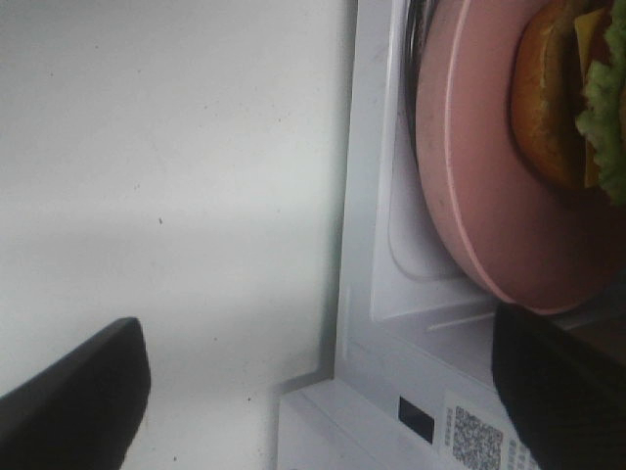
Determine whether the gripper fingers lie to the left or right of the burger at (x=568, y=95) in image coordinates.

left

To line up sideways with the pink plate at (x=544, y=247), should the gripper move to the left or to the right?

right

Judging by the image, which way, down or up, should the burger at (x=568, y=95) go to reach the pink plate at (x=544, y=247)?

down

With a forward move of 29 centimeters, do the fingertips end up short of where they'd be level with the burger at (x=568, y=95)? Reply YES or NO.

NO

